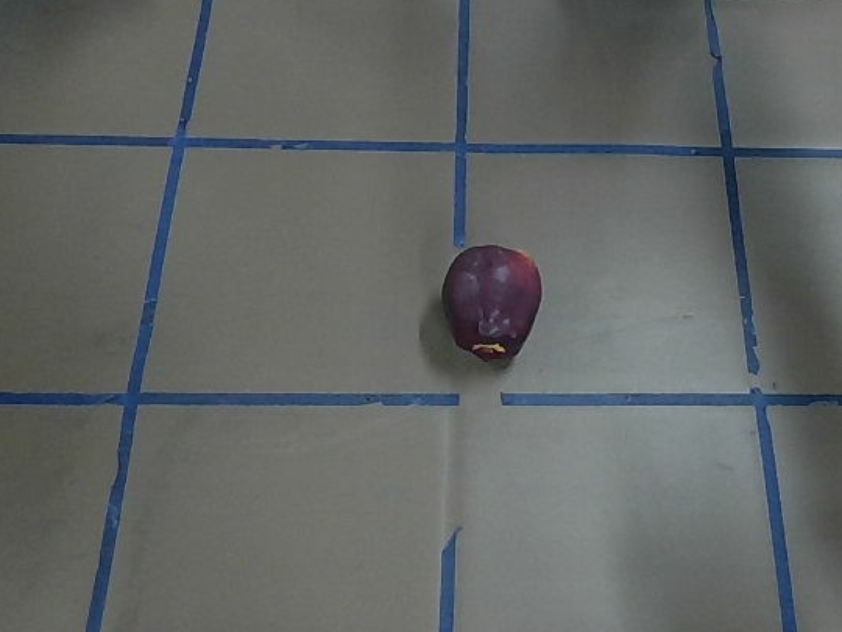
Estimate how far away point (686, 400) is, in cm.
86.1
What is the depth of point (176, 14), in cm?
103.3
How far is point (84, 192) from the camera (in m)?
0.933
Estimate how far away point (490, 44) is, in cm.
103.0
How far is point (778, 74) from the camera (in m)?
1.035
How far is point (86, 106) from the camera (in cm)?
97.5
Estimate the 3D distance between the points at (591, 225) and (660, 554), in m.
0.285
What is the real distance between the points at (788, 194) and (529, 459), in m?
0.333
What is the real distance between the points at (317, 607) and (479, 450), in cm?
16.2
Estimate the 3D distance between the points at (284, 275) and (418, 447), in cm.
19.0
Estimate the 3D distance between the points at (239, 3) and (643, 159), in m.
0.416
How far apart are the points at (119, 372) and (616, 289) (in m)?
0.402
